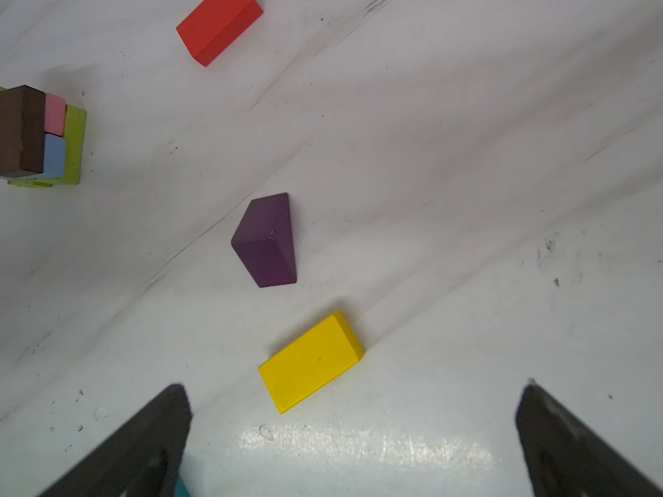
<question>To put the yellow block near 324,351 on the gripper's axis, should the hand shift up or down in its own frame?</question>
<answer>down</answer>
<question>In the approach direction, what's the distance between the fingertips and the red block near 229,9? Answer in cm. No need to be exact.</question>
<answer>22</answer>
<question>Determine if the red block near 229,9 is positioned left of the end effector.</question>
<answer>Yes</answer>
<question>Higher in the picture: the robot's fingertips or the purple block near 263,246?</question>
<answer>The purple block near 263,246</answer>
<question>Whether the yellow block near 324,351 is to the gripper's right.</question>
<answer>No</answer>
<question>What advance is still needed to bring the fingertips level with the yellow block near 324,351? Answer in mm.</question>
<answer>84</answer>
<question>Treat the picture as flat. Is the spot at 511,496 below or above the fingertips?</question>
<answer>Below</answer>
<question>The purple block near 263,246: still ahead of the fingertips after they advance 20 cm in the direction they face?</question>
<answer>No</answer>
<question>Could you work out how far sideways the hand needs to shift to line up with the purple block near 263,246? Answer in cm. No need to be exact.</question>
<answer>left: 5</answer>
